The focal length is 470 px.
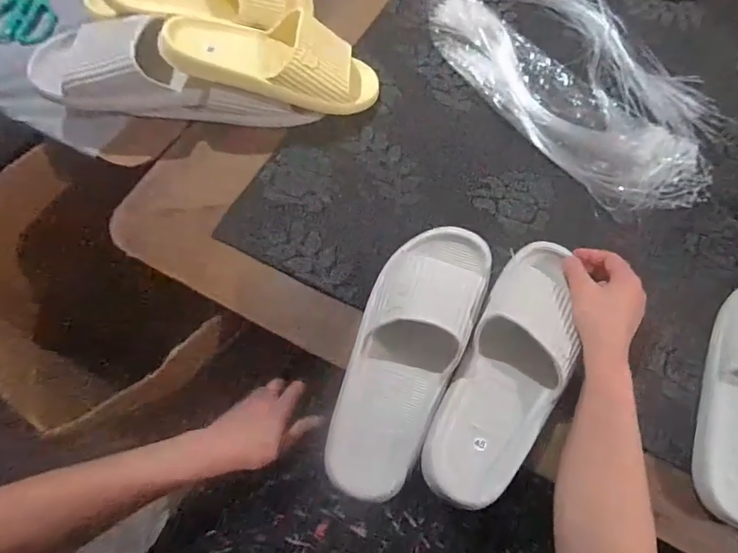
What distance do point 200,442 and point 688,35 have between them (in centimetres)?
88.2

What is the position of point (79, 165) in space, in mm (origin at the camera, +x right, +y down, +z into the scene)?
(-409, -158, 706)

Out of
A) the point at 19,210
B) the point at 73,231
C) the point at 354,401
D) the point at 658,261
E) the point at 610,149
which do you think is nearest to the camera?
the point at 354,401

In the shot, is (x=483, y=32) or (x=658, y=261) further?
(x=483, y=32)

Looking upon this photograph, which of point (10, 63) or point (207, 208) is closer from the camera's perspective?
point (207, 208)

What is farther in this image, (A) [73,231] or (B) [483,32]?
(A) [73,231]

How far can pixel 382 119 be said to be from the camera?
615 mm

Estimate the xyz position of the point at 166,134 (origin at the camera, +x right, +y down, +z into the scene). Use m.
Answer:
(-0.269, -0.190, 0.654)

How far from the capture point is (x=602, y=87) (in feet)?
2.088

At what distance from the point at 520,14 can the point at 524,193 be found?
32.0 centimetres

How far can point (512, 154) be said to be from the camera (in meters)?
0.595

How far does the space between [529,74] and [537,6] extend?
0.480 feet

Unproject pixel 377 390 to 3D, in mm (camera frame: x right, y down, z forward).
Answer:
(10, 111, 460)

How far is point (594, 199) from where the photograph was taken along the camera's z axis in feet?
1.856

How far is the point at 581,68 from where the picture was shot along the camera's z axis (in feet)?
2.102

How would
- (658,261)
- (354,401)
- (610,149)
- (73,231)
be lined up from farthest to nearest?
(73,231)
(610,149)
(658,261)
(354,401)

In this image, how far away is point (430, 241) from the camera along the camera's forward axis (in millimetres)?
521

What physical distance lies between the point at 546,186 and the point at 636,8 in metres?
0.393

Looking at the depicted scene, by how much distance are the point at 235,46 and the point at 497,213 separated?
1.216 ft

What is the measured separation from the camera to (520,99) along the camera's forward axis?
61.6 cm

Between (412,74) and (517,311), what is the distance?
382 millimetres

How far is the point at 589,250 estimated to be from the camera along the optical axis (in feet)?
1.662

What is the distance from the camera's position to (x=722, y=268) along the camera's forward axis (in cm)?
52.5
